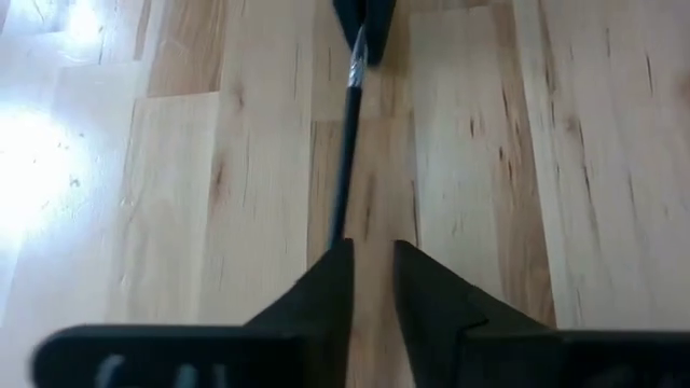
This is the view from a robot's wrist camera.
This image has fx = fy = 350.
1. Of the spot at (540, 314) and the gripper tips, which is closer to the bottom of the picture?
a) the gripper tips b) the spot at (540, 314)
b
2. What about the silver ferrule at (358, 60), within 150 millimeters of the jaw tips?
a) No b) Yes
b
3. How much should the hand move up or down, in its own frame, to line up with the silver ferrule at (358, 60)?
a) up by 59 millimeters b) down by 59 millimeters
a
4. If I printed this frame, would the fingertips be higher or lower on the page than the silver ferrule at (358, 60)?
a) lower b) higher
a
